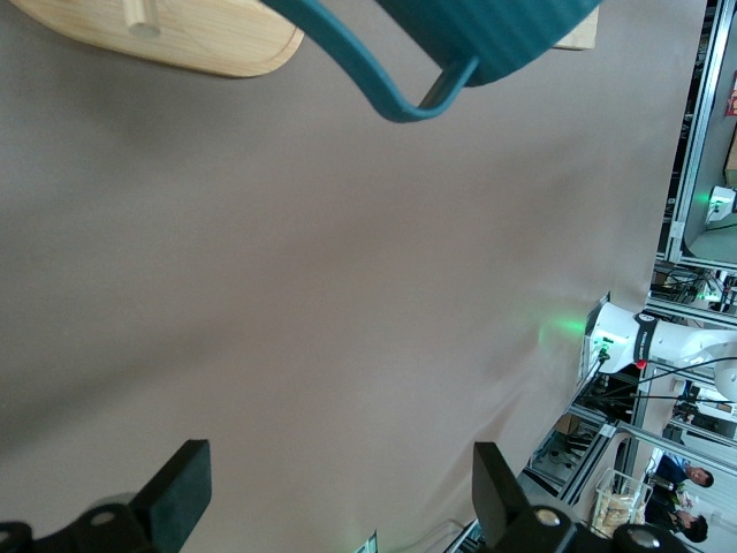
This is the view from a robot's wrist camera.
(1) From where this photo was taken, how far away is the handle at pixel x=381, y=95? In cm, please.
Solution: 14.1 centimetres.
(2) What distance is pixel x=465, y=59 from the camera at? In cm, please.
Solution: 15.0 centimetres.
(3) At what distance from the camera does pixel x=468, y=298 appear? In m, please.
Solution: 0.672 metres.
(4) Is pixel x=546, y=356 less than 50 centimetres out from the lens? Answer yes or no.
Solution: No.
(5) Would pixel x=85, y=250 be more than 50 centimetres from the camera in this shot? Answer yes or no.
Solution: No.
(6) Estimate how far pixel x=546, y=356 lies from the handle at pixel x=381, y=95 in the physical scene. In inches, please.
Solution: 38.4 inches.
